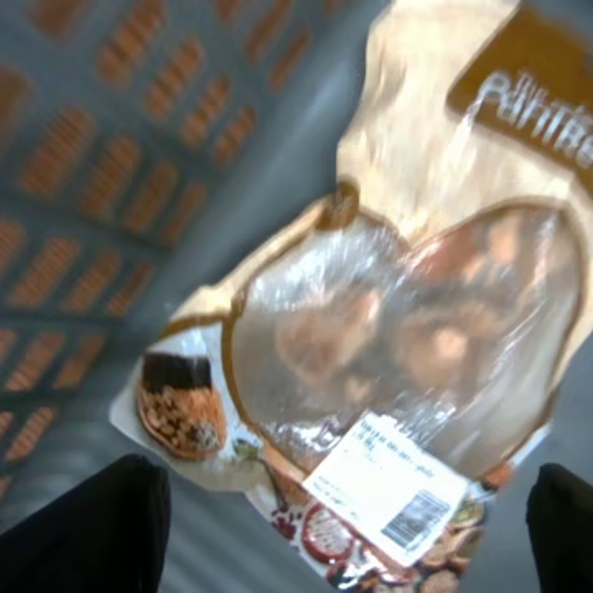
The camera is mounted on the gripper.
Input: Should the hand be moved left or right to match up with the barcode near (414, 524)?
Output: right
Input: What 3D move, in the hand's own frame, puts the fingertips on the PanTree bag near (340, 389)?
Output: left 0.001 m, down 0.043 m, forward 0.090 m
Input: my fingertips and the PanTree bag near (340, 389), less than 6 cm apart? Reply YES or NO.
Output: NO
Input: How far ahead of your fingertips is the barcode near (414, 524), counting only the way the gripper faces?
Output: 0.064 m
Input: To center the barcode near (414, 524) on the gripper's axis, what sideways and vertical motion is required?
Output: right 0.025 m, down 0.083 m
